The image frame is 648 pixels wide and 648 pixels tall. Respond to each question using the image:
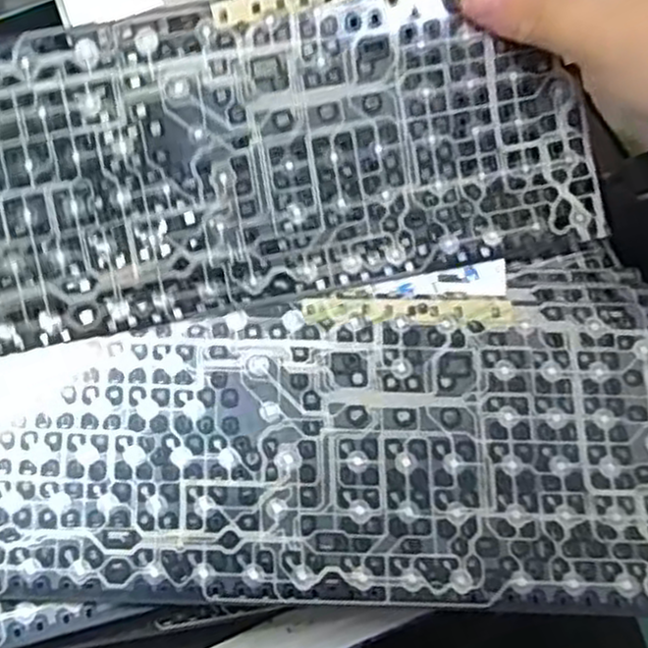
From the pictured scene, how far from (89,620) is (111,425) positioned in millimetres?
74

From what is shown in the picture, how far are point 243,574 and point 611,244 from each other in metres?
0.213

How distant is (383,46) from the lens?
0.317 meters

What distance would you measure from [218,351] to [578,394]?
147mm

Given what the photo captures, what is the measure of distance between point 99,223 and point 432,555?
0.184 m

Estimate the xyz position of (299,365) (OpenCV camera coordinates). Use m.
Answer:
(-0.013, 0.017, 0.317)

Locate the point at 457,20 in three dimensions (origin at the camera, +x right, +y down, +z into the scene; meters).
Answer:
(0.050, -0.123, 0.325)

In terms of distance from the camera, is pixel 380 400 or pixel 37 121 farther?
pixel 380 400

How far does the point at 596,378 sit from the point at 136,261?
19.3 cm

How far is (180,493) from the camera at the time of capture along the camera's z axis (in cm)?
29.7

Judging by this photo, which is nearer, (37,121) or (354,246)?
(37,121)

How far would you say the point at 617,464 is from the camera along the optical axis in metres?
0.333

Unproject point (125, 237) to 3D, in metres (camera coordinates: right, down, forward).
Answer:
(-0.082, -0.035, 0.301)

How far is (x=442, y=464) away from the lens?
0.320m

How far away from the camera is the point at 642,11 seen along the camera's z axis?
0.992ft

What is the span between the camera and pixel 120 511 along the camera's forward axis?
0.290m

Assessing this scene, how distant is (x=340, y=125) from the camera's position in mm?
319

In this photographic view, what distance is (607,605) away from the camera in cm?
31.6

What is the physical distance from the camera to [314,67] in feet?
1.017

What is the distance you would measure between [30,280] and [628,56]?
0.243m
